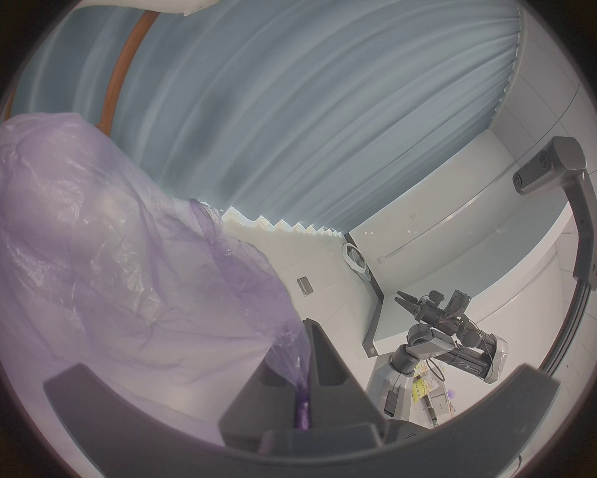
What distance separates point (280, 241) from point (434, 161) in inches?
70.23

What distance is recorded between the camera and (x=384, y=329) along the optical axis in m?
1.151

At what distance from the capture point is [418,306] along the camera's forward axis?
0.350 metres

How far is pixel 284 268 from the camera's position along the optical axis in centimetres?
97.6

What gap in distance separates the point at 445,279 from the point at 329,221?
139.7 centimetres

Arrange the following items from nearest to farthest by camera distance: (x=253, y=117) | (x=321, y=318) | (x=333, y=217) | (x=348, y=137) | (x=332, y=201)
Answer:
(x=253, y=117)
(x=348, y=137)
(x=321, y=318)
(x=332, y=201)
(x=333, y=217)

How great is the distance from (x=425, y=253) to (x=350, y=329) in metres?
1.418

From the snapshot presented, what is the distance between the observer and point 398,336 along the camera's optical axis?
3.164 feet

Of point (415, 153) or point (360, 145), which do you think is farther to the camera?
point (415, 153)

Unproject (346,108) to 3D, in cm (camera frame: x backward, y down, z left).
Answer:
(-53.9, -54.6, -19.8)

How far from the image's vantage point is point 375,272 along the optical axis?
6.656ft

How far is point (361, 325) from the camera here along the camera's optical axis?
1.246 meters

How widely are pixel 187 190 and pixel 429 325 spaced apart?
874 millimetres

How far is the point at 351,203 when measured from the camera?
1.321m

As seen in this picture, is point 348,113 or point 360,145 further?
point 360,145

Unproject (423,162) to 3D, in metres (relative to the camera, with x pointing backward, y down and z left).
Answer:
(-1.197, -0.731, -1.187)

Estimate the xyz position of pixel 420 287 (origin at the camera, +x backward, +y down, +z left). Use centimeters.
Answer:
(-154.0, 54.2, -140.4)

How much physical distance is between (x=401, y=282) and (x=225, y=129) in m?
2.308

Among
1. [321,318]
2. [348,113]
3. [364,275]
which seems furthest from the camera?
[364,275]

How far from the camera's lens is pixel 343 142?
28.83 inches

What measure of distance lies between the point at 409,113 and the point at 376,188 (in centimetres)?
69.6

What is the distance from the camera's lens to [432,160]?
122.4 centimetres
